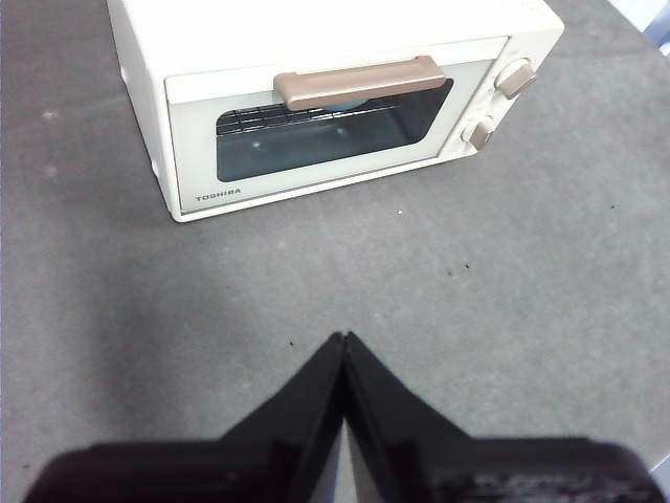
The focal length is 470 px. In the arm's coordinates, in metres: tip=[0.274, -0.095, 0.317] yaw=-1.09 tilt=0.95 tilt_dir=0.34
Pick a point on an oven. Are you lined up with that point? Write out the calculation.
Oven: pixel (315, 100)
Going straight down, the gripper lands at: (270, 500)
Offset right in the image: about 0.000 m
Offset up in the image: about 0.230 m
Image right, in the arm's axes = (cos(yaw), sin(yaw)) = (cos(-1.09), sin(-1.09)) = (0.462, -0.887)
Image up, in the arm's axes = (-sin(yaw), cos(yaw)) = (0.887, 0.462)
Move = offset right * image right + offset up * image up = 0.000 * (0.462, -0.887) + 0.230 * (0.887, 0.462) = (0.204, 0.106) m
New position = tip + move = (0.274, -0.095) + (0.204, 0.106) = (0.478, 0.011) m
Length of the move = sqrt(0.204^2 + 0.106^2) = 0.230 m
Lined up (within 0.02 m)? 0.230 >= 0.02, so no
